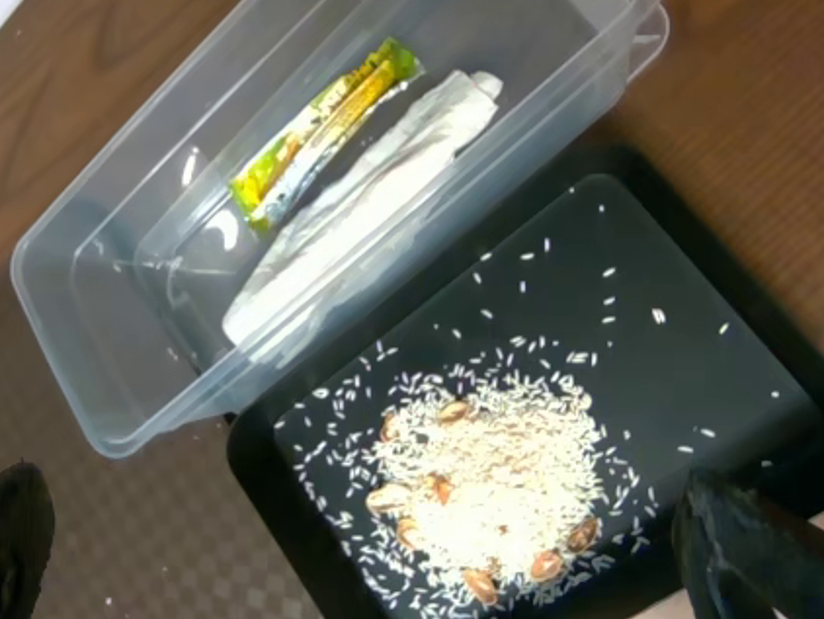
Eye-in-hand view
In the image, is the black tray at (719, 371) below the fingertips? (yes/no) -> No
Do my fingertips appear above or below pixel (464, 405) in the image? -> Below
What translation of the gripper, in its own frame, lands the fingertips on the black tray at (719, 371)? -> 0.174 m to the right, then 0.091 m down, then 0.189 m forward
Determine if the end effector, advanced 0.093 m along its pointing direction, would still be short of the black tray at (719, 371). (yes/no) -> Yes
